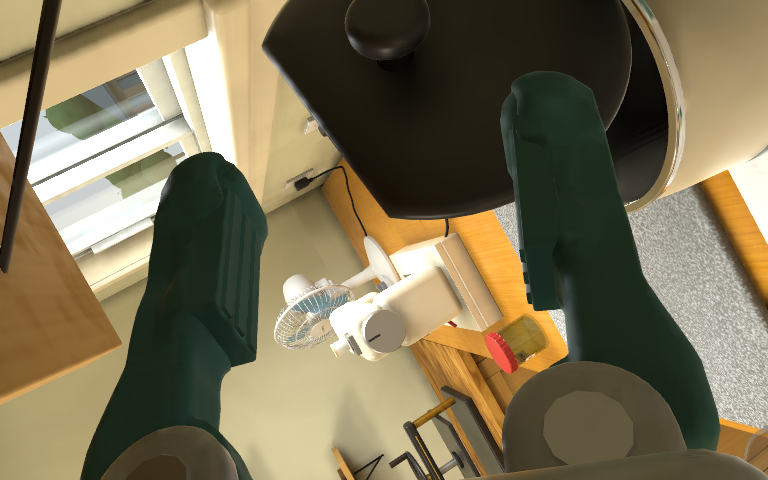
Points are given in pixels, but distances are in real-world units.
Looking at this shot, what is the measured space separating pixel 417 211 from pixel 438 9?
0.222 ft

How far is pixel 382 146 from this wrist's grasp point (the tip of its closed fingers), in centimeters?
5.3

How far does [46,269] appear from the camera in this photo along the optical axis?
10.21 inches

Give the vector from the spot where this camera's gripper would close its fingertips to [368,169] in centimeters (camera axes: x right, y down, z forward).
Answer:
(-0.3, -0.5, 5.2)

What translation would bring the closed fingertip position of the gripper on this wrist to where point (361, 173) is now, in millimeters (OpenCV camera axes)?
(-5, -4, 54)

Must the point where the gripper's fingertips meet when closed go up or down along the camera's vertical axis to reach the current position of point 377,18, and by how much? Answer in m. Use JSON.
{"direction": "up", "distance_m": 0.045}

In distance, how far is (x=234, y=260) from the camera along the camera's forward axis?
0.105 meters

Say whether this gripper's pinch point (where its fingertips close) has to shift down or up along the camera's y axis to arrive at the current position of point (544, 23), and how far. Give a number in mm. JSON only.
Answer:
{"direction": "up", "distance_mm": 49}

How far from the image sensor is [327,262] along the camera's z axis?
2.200 m

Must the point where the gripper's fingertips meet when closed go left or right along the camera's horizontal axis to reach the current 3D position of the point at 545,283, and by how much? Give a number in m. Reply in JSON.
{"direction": "right", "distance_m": 0.026}

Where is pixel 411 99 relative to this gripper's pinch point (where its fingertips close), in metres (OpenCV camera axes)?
(0.010, -0.025, 0.055)

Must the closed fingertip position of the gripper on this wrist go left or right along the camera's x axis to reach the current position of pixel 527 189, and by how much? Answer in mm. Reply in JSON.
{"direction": "right", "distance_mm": 24}

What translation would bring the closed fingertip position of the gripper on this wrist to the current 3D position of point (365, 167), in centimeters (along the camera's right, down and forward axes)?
(-0.4, -0.5, 5.3)

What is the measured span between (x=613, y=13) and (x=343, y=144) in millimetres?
90

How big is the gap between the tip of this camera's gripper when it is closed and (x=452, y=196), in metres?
0.048

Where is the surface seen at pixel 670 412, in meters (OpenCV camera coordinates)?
(0.029, 0.018, 0.063)

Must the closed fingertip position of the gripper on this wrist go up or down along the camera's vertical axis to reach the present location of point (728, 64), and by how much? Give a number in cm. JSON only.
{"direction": "up", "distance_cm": 4.3}

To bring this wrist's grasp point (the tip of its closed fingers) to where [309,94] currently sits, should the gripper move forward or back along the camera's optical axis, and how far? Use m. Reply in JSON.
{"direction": "forward", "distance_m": 0.068}

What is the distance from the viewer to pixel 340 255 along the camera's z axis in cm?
221.2

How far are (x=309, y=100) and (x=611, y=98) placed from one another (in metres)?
0.089
